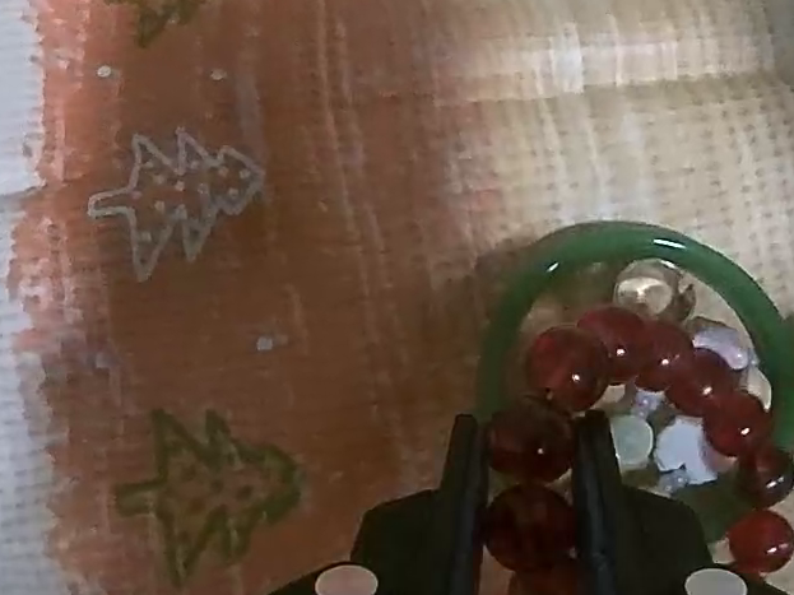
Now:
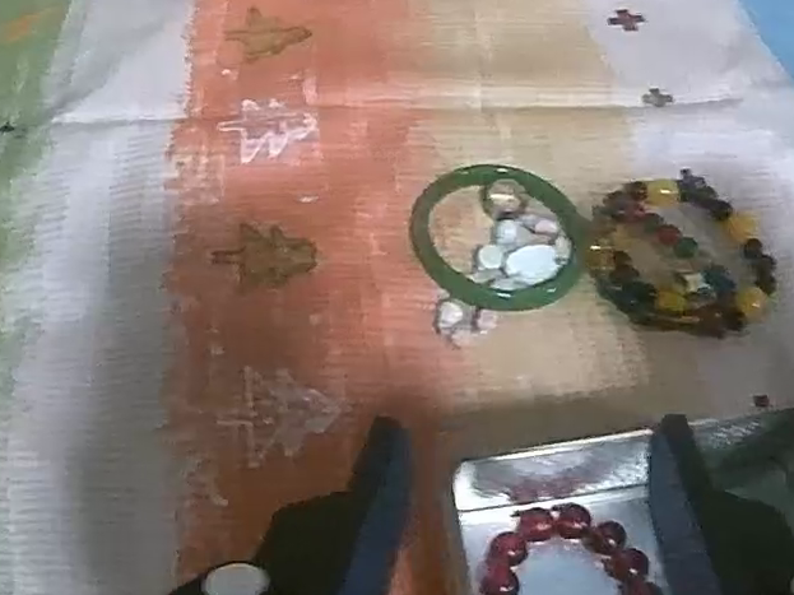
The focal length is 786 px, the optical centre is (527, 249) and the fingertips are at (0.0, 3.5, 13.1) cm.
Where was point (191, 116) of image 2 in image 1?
[47, 183]
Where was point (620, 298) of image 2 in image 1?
out of view
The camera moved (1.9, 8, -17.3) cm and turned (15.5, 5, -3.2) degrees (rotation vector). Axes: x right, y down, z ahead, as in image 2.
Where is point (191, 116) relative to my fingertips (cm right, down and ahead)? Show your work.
Same point in image 1: (47, 183)
Lens distortion: noticeable, but triangulation still works here
Corrected for the turn = (47, 183) rotated by (-15.5, -5, 3.2) degrees = (-60, 369)
Disparity in y = 369 - 116 = 253 px
Pixels from centre = 369 - 249 = 120 px
Depth = (focal length · move down - pixels from centre · move ahead) / disparity = (786 · 8 - 120 · (-17.3)) / 253 = (6288 - (-2076)) / 253 = 8364 / 253 = 33.1 cm
Right of the camera ≈ -15.3 cm
Down from the camera ≈ -6.0 cm
From the fingertips = (right, down, depth) - fingertips = (-15.3, -6.0, 33.1) - (0.0, 3.5, 13.1) = (-15.3, -9.5, 20.0) cm
Would the fingertips close on that exact spot? no
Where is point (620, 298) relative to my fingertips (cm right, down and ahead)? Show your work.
Same point in image 1: out of view, so can't triangulate
Estimated depth ≈ 32.0 cm
Right of the camera = (x - centre x) · depth / focal length = (620 - 527) · 32.0 / 786 = 3.8 cm
Down from the camera = (y - centre y) · depth / focal length = (298 - 249) · 32.0 / 786 = 2.0 cm
From the fingertips = (right, down, depth) - fingertips = (3.8, 2.0, 32.0) - (0.0, 3.5, 13.1) = (3.8, -1.5, 18.9) cm
Would the fingertips close on that exact spot? no
